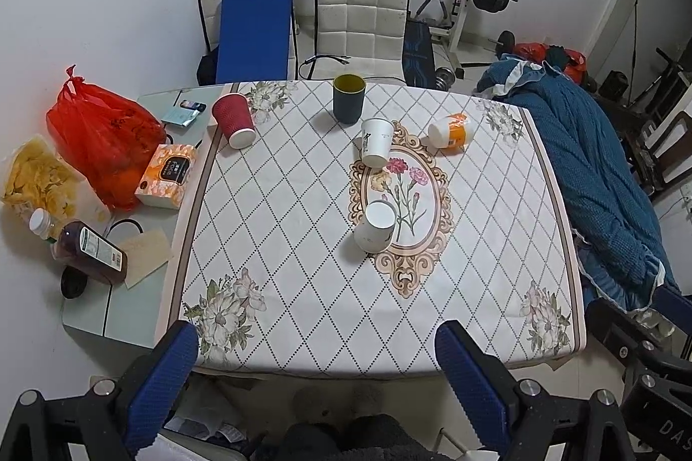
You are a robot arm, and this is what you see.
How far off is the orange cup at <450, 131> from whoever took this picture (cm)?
60.7cm
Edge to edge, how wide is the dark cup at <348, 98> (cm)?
6.8cm
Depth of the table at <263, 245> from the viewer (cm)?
57.8cm
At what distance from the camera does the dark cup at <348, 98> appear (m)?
0.610m
